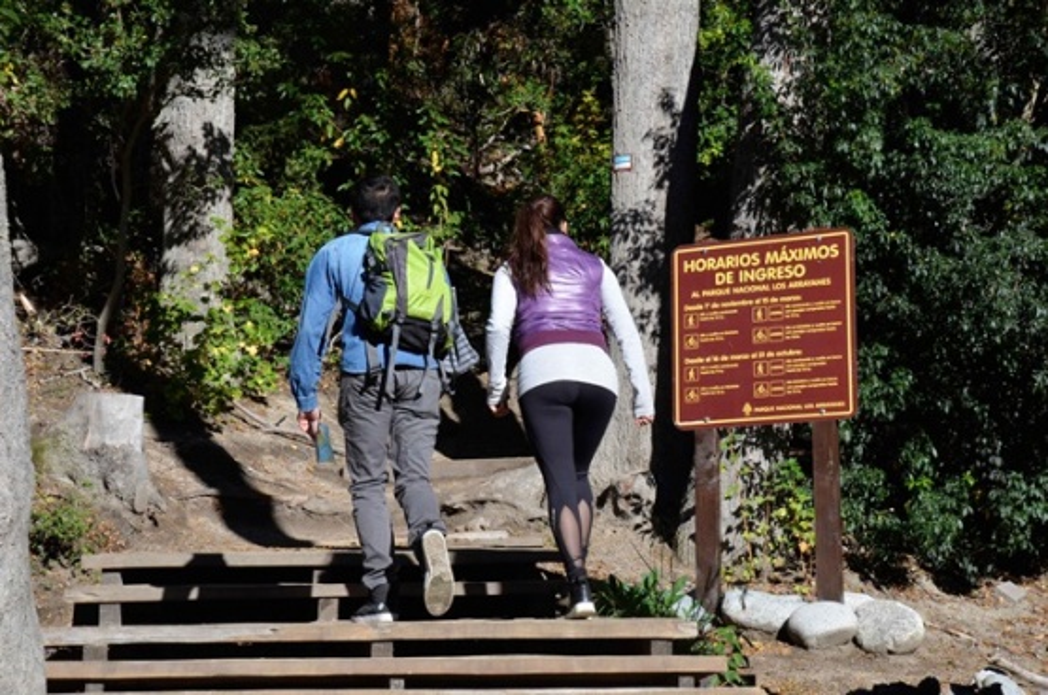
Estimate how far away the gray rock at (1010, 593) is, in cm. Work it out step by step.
Edges: (994, 585), (1025, 597)
Physical size ~ 25.8 cm
Size in the image = sqrt((1025 - 994)**2 + (597 - 585)**2) = 33 px
Focal length ~ 1800 px
Distance = focal length * physical size / size in the image = 1800 * 25.8 / 33 = 1407.3 cm
